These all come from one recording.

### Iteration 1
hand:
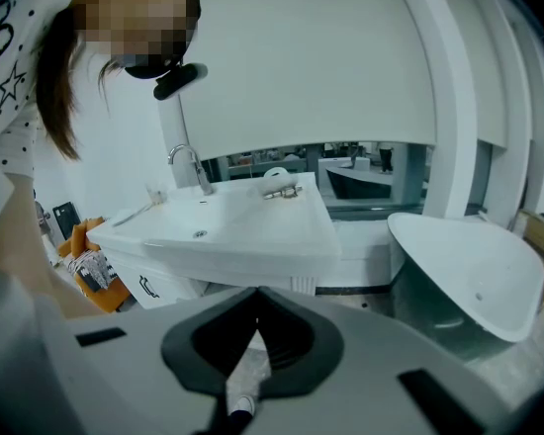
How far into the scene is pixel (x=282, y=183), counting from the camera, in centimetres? 52.8 cm
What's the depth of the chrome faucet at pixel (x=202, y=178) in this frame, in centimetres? 60.3 cm
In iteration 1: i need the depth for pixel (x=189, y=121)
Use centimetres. 75.1 cm
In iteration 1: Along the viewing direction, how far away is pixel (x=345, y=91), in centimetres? 57.2 cm

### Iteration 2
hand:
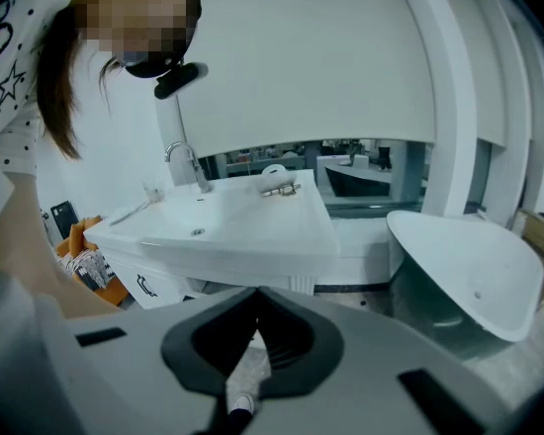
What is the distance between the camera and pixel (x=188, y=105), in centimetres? 68.8 cm
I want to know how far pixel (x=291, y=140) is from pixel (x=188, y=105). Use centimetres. 67.9 cm
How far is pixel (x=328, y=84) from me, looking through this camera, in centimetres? 56.4 cm
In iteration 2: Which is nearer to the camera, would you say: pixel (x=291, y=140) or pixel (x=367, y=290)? Pixel (x=291, y=140)
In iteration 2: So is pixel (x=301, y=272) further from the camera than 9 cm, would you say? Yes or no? Yes
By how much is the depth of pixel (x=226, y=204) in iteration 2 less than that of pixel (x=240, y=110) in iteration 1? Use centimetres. 13.7 cm
